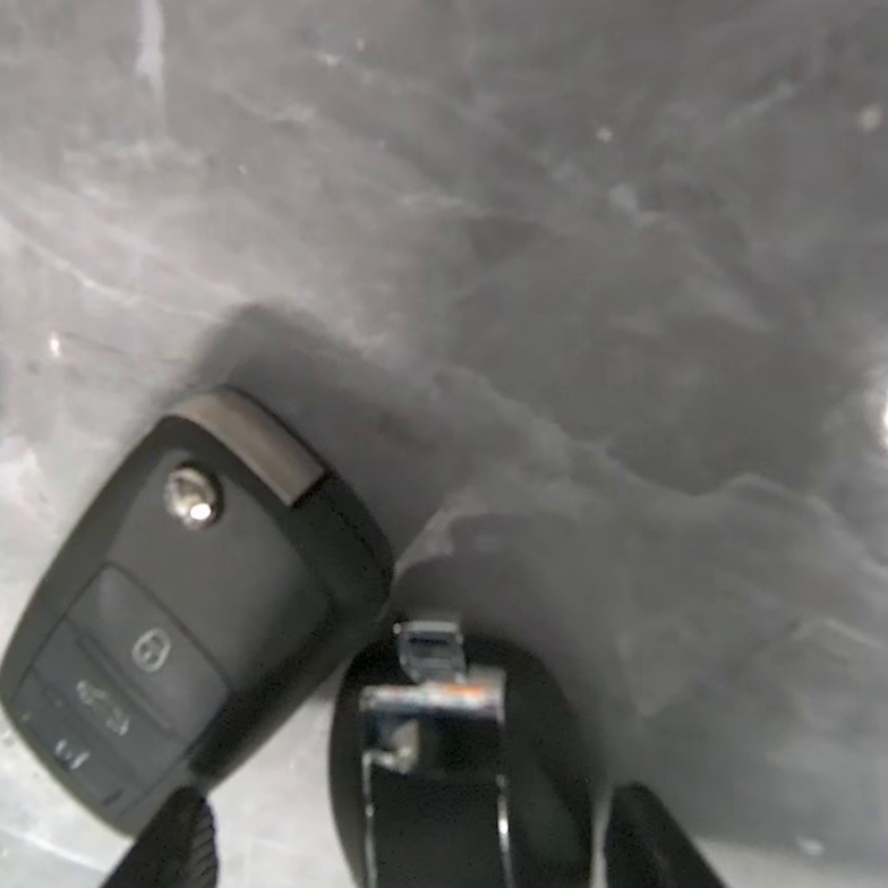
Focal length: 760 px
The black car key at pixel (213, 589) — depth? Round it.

8 cm

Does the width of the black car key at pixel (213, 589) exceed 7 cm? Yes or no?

no

